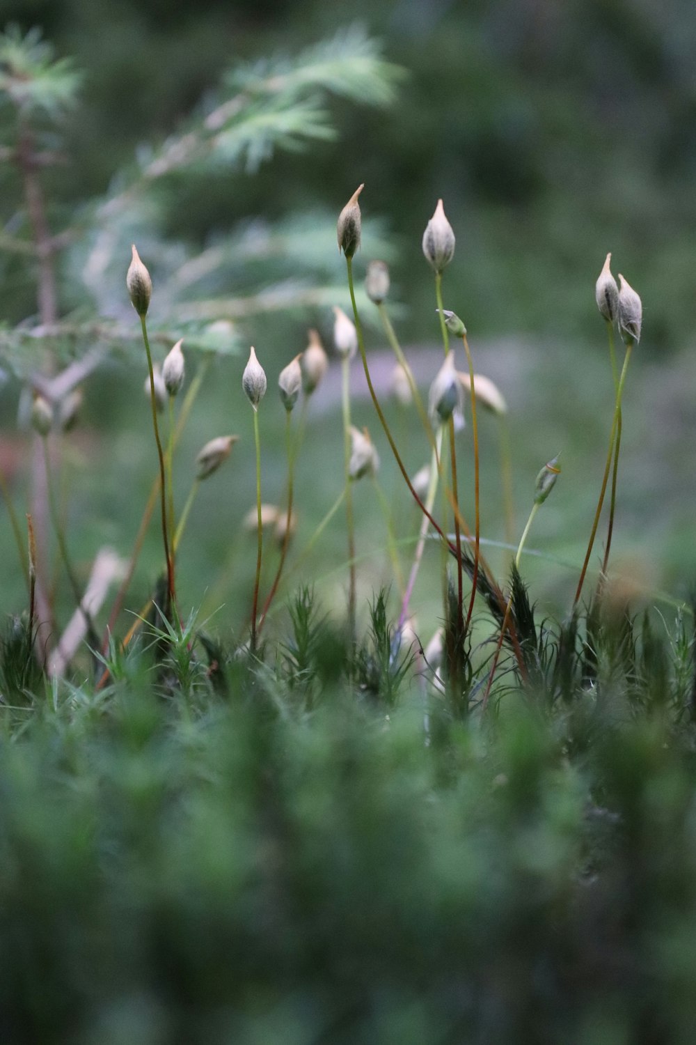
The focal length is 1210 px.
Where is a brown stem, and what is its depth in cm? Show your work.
Position in the image: (381, 414)
Opposite edges: (346, 259), (454, 554)
Apparent size = sqrt((454 - 346)^2 + (554 - 259)^2) = 314 px
True size: about 4.3 cm
Distance from the camera = focal length * true size / apparent size = 1210 * 4.3 / 314 = 16.6 cm
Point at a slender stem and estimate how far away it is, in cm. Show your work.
Position in the image: (45, 317)
Opposite edges: (20, 112), (45, 655)
Apparent size = sqrt((45 - 20)^2 + (655 - 112)^2) = 544 px
True size: about 12.5 cm
Distance from the camera = focal length * true size / apparent size = 1210 * 12.5 / 544 = 27.8 cm
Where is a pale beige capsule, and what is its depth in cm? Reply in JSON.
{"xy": [438, 240], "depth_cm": 16.4}
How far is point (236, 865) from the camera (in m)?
0.118
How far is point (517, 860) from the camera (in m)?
0.123
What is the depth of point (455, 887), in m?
0.118
